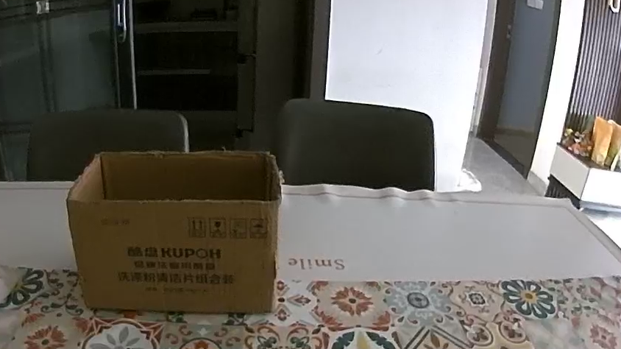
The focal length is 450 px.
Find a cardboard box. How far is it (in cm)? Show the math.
Location: (166, 230)
Edge pixels: (71, 231), (277, 231)
Apparent size = 277 - 71 = 206 px
Actual size ≈ 22.6 cm
Distance from the camera = focal length * actual size / apparent size = 450 * 22.6 / 206 = 49.4 cm
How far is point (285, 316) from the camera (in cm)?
54.6
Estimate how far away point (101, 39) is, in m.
1.60
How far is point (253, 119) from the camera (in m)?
1.89
